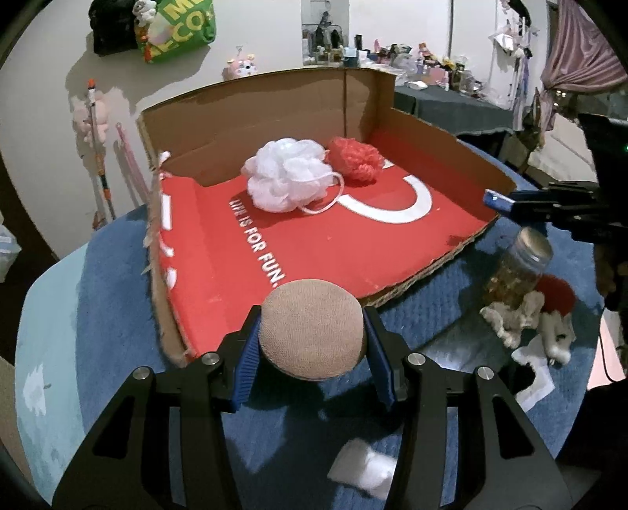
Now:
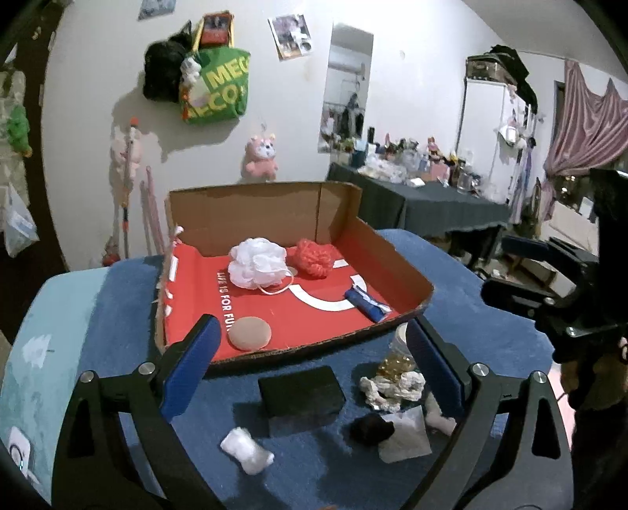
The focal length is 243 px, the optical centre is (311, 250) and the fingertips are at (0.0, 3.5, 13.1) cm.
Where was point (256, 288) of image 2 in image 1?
[294, 208]
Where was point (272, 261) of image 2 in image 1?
[312, 164]
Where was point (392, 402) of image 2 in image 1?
[515, 334]
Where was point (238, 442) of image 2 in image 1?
[358, 464]
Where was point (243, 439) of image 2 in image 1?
[366, 457]
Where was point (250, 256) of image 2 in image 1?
[278, 164]
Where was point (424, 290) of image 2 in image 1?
[503, 186]
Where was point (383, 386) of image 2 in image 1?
[506, 316]
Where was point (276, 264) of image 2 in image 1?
[317, 168]
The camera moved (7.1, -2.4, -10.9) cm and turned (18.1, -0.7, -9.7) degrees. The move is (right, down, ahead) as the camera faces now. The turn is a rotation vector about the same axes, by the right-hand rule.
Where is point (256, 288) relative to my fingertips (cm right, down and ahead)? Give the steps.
Same point in image 1: (294, 208)
Lens distortion: small
Corrected for the turn = (294, 208) rotated by (-18.1, 0.7, 9.7) degrees = (298, 283)
Shift in x = 298 - 256 = 42 px
Pixels from centre = 298 - 311 = -13 px
Depth = (focal length * move right - pixels from centre * move ahead) / shift = (243 * 7.1 - (-13) * (-10.9)) / 42 = (1725.3 - 141.7) / 42 = 1583.6 / 42 = 37.7 cm
Right of the camera ≈ -8.9 cm
Down from the camera ≈ 6.1 cm
Offset = (right, down, depth) - fingertips = (-8.9, 6.1, 37.7) - (0.0, 3.5, 13.1) = (-8.9, 2.6, 24.6) cm
Between the fingers? no
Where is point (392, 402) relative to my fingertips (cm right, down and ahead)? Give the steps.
Same point in image 1: (515, 334)
Lens distortion: too large to triangulate
Estimated depth ≈ 21.8 cm
Right of the camera ≈ 8.9 cm
Down from the camera ≈ 16.8 cm
Offset = (right, down, depth) - fingertips = (8.9, 16.8, 21.8) - (0.0, 3.5, 13.1) = (8.9, 13.3, 8.7) cm
Between the fingers? no
